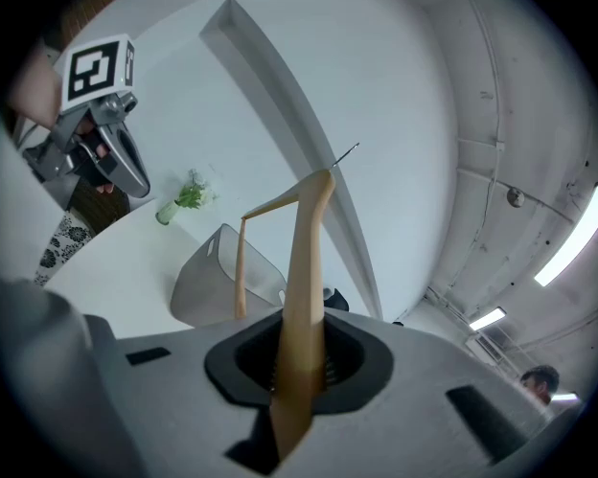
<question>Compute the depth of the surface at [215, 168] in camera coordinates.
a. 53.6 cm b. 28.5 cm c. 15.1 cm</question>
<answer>a. 53.6 cm</answer>
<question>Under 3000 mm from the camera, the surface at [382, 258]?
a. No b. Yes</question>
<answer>b. Yes</answer>
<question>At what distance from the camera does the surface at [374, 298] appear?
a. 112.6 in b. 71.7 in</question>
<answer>b. 71.7 in</answer>
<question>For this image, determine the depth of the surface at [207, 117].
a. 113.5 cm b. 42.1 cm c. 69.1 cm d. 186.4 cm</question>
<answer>b. 42.1 cm</answer>
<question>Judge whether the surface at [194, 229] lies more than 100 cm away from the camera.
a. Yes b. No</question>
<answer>b. No</answer>
